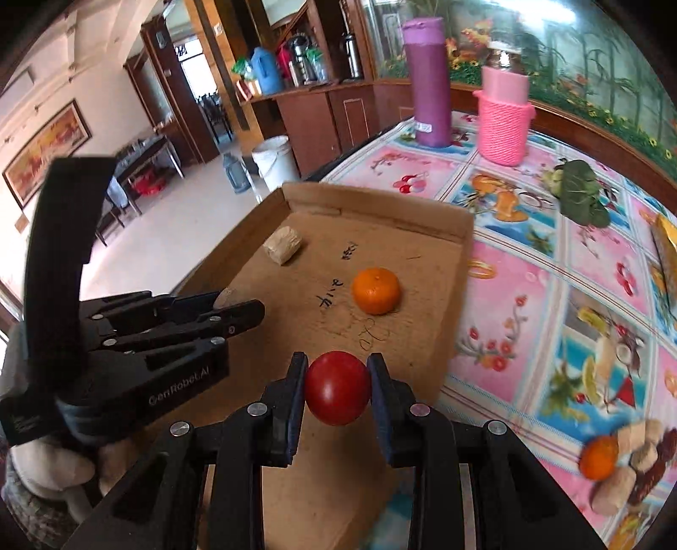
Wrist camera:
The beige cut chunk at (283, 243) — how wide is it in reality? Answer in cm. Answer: Something like 3.3cm.
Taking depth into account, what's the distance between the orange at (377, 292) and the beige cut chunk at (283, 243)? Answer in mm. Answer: I'd say 104mm.
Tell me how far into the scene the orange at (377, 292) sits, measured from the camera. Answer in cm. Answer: It's roughly 17.1cm from the lens.
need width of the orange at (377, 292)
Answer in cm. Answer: I'd estimate 3.3cm.
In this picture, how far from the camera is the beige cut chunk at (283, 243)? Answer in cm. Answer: That's 22.8cm.
